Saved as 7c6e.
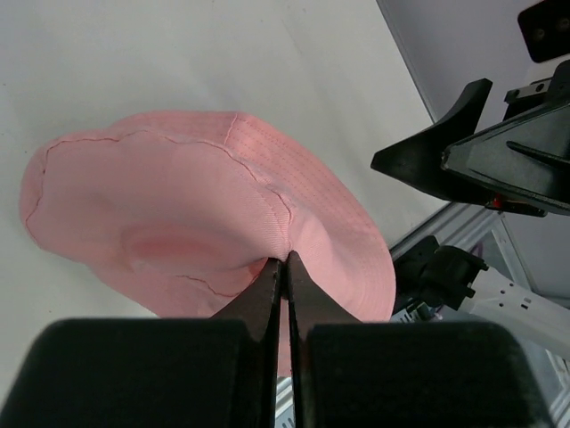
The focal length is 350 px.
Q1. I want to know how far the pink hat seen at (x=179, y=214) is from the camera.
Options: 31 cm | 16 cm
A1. 16 cm

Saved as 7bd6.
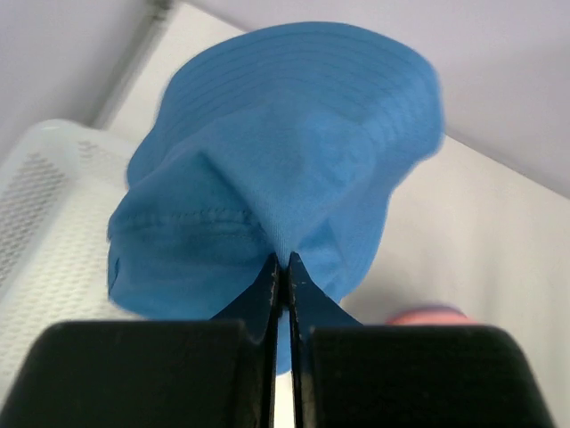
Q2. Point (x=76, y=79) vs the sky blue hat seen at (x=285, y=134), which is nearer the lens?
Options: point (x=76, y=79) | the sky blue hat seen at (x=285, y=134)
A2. the sky blue hat seen at (x=285, y=134)

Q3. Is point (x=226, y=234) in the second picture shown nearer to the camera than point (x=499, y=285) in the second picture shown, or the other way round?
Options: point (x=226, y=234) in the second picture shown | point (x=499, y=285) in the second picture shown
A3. point (x=226, y=234) in the second picture shown

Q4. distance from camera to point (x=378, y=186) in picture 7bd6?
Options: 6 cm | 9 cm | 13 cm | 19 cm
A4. 19 cm

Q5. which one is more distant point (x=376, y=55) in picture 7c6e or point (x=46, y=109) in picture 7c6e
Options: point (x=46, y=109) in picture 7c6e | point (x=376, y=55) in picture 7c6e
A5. point (x=376, y=55) in picture 7c6e

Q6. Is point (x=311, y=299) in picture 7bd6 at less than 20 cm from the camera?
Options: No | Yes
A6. Yes

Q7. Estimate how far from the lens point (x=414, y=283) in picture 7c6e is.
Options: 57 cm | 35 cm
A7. 57 cm

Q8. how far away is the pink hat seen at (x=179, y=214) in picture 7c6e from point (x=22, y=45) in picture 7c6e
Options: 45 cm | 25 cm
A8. 45 cm

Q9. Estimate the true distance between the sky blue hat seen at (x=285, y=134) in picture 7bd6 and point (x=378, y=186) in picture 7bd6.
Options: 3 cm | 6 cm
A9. 6 cm

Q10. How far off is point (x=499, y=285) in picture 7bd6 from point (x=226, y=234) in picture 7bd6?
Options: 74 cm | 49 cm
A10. 74 cm

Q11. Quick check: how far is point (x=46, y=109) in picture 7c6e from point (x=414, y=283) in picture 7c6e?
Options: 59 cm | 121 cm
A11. 59 cm

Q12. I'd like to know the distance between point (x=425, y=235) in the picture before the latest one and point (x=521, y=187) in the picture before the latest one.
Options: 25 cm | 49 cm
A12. 49 cm

